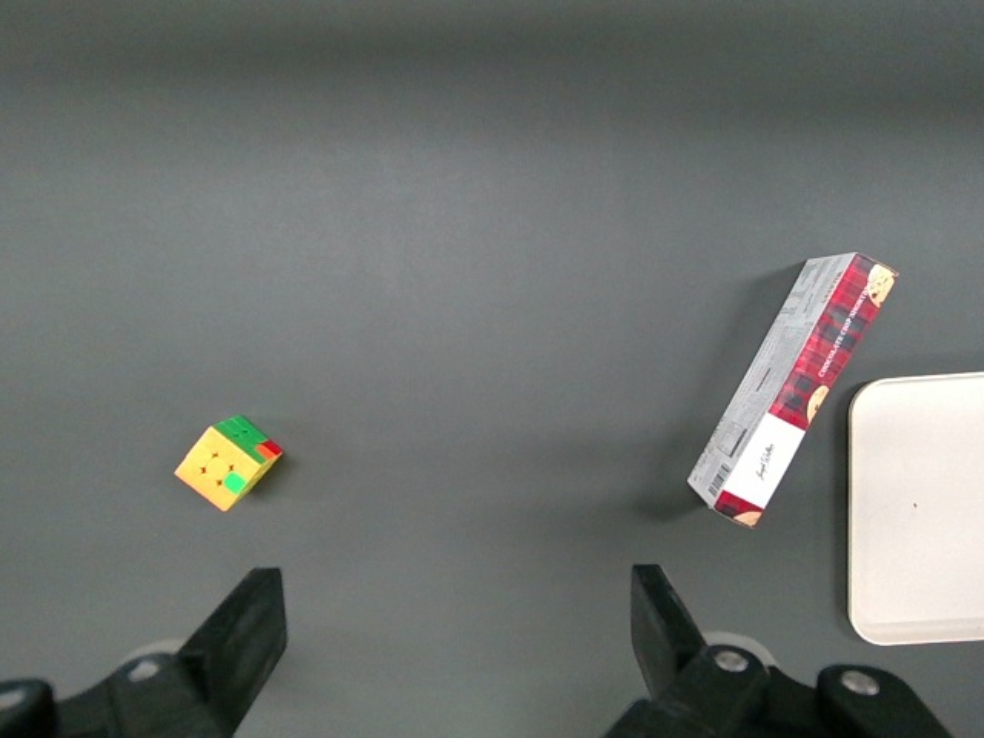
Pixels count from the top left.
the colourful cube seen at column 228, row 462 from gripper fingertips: 428 millimeters
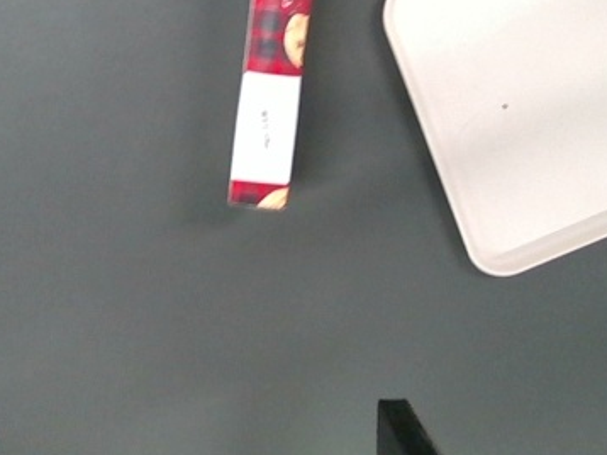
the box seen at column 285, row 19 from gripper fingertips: 298 millimeters
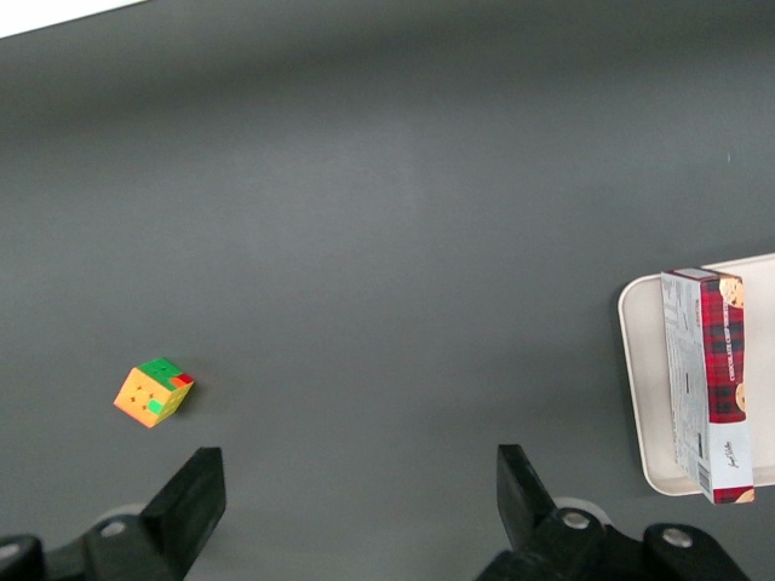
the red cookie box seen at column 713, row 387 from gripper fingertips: 433 millimeters
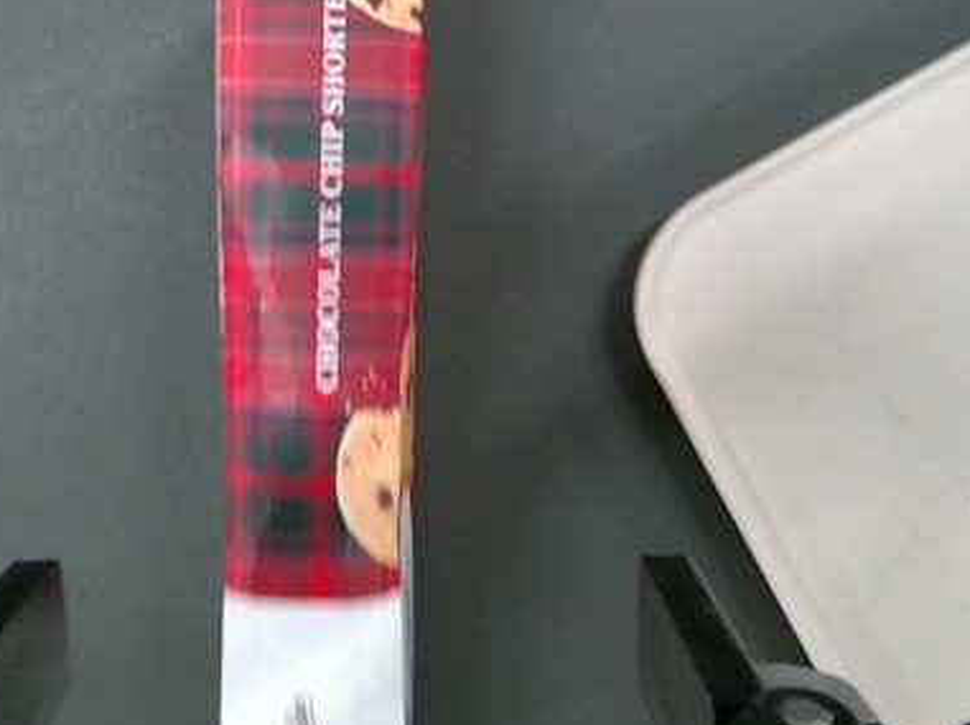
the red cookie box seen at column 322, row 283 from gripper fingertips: 53 millimeters
